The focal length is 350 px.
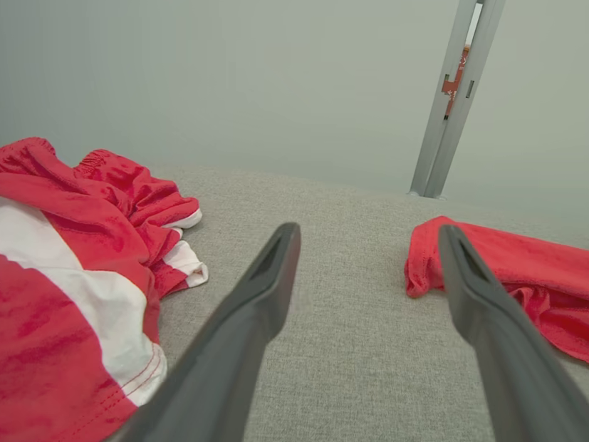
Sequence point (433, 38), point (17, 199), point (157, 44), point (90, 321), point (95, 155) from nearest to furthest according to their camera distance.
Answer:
point (90, 321)
point (17, 199)
point (95, 155)
point (433, 38)
point (157, 44)

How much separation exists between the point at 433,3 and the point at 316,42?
0.222m

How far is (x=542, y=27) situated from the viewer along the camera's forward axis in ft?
1.841

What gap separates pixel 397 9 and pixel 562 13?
30.6 centimetres

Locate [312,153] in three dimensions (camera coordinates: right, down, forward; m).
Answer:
(0.040, -0.146, 0.755)

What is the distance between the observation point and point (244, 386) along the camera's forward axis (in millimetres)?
72

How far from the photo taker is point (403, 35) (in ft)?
2.010

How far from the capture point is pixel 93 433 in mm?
187

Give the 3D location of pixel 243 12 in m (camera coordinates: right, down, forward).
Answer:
(-0.090, -0.377, 0.643)

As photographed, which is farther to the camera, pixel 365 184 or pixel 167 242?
pixel 365 184

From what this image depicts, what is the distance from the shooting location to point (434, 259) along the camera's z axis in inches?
10.16

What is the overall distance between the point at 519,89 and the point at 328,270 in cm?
60.8

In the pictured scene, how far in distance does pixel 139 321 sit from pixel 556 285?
0.937ft

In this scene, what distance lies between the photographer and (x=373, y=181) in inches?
30.04

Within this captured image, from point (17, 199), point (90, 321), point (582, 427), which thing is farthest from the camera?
point (17, 199)

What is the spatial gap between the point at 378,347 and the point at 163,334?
14.3 centimetres

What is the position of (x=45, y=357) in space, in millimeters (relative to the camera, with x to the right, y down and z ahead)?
(-130, 72, 203)

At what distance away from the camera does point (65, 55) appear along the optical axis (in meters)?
0.734

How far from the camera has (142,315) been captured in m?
0.215

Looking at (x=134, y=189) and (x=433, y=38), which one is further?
(x=433, y=38)

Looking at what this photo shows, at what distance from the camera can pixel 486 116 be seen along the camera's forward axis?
2.159 feet

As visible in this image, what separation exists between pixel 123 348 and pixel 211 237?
0.456ft

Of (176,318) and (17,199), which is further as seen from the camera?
(17,199)
